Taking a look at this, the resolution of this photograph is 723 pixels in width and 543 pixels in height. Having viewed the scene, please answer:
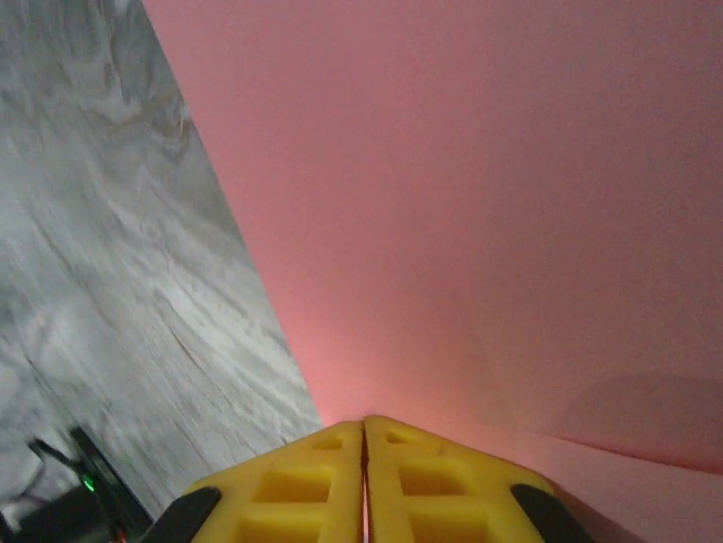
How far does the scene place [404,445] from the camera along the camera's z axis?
0.08 meters

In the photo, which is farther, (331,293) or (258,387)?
(258,387)

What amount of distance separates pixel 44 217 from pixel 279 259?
22.6cm

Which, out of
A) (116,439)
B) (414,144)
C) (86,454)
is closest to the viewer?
(414,144)

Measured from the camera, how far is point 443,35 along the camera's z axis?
55 millimetres

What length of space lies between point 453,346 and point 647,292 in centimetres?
2.9

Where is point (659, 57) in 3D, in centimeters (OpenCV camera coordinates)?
(2.9, -2.1, 4.2)

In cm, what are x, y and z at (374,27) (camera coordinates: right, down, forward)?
(0.2, -3.4, 6.1)

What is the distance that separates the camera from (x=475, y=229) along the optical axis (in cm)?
6.1

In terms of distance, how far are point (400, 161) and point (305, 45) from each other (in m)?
0.03

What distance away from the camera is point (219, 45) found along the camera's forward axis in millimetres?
85

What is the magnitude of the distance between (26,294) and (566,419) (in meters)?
0.47

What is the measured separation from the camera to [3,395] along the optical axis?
57.3 centimetres

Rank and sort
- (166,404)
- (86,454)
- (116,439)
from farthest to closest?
1. (86,454)
2. (116,439)
3. (166,404)

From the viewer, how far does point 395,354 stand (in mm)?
80

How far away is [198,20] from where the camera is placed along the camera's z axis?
3.44 inches

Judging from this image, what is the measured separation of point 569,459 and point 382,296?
3.8 cm

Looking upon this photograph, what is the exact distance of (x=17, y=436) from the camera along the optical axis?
0.59m

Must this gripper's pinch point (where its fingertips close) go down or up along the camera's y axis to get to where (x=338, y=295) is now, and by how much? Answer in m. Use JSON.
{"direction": "up", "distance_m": 0.031}

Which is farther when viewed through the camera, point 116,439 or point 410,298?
point 116,439

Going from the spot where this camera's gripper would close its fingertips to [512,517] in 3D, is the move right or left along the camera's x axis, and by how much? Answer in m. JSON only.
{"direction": "right", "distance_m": 0.018}

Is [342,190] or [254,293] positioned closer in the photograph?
[342,190]

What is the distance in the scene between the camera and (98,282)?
0.21 metres

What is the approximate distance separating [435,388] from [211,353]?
0.296 ft

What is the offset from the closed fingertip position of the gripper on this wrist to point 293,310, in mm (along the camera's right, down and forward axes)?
(-17, -27, 5)

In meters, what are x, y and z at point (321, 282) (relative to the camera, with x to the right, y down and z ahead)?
(-0.008, 0.002, 0.088)

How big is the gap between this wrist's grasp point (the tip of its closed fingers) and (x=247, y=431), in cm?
6.4
